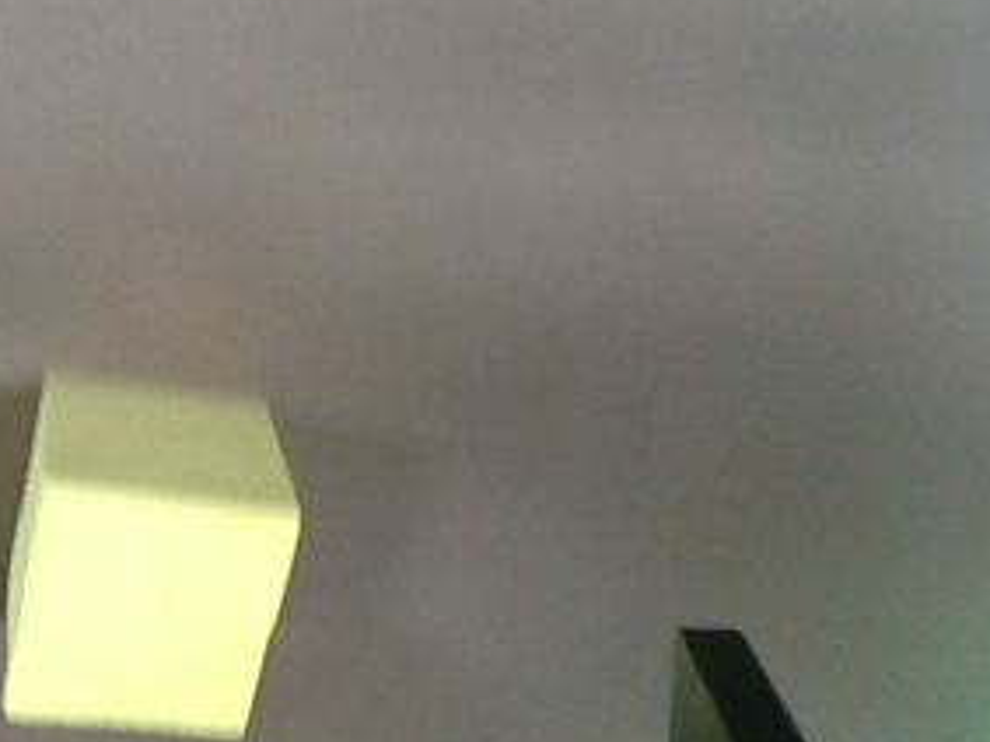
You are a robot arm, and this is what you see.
Quick one: depth of the yellow block? -> The depth is 30.6 cm.
How wide must the gripper open to fit around the yellow block? -> Looks like 6.3 cm.
